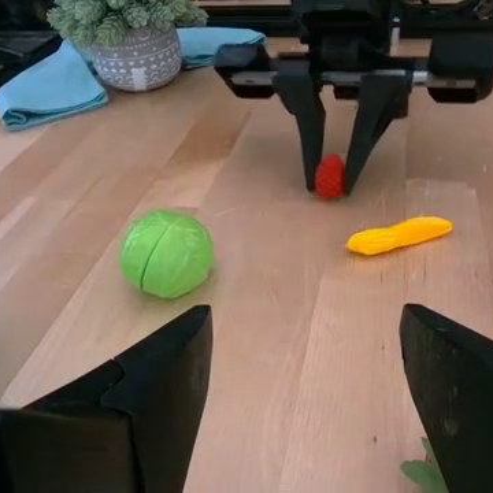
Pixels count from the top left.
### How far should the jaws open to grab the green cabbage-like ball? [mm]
49

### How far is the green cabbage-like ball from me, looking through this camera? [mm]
230

